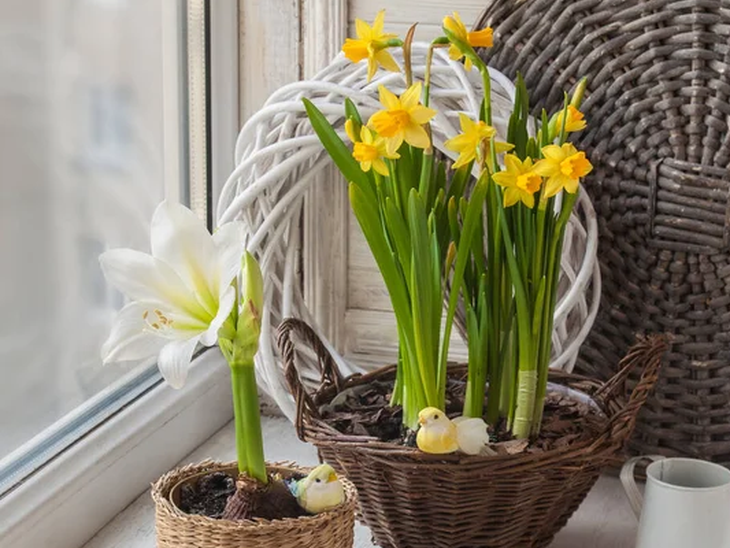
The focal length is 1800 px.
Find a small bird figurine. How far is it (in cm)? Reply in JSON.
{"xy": [451, 433], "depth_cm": 97.2}
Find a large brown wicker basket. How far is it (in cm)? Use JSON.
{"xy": [467, 487], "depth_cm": 99.6}
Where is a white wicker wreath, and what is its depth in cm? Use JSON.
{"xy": [303, 156], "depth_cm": 115.7}
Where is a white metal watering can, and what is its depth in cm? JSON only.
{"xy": [699, 532], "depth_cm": 101.0}
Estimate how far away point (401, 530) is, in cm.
104.4
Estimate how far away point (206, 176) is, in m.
1.322
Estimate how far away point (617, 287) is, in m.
1.196
